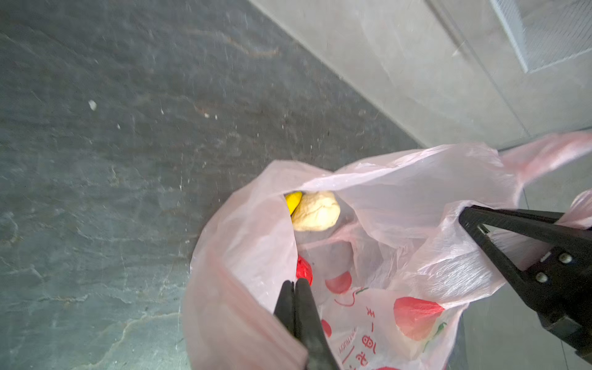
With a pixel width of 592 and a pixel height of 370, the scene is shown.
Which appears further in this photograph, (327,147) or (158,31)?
(327,147)

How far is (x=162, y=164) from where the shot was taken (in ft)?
0.911

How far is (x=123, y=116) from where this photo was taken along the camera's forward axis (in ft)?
0.873

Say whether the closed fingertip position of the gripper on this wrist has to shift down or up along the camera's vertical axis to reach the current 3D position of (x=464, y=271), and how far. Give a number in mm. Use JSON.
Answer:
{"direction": "down", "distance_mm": 23}

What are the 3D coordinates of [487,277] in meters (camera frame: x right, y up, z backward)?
(0.152, -0.075, -0.164)

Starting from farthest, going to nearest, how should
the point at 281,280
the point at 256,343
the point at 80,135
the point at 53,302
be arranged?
the point at 80,135 > the point at 53,302 > the point at 281,280 > the point at 256,343

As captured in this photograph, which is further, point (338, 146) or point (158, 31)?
point (338, 146)

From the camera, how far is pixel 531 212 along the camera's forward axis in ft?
0.549

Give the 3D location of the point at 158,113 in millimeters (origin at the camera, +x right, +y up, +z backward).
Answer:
(-192, 82, -288)

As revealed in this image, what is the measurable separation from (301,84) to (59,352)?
49.4 cm

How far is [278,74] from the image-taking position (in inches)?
16.78

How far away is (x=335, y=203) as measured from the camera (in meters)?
0.363

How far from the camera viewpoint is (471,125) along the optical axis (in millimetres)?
652

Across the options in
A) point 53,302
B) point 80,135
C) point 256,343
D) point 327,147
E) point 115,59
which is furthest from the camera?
point 327,147

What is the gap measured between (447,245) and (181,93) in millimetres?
373

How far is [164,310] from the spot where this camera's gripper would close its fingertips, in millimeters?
238

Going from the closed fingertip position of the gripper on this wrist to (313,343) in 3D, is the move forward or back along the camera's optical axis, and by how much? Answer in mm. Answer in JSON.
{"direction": "back", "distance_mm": 33}

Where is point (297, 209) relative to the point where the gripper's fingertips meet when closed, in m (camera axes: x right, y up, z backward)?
(0.003, -0.003, -0.267)

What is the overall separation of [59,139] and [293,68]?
0.388 metres

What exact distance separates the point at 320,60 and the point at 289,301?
1.758ft

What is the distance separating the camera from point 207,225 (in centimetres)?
29.0

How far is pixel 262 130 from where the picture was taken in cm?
37.6

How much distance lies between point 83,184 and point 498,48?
0.765 m

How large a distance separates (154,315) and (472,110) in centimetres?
83.9

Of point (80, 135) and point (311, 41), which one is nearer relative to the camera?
point (80, 135)

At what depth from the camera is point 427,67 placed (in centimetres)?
51.5

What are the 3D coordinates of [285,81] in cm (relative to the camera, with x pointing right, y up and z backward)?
(-2.2, 18.5, -43.2)
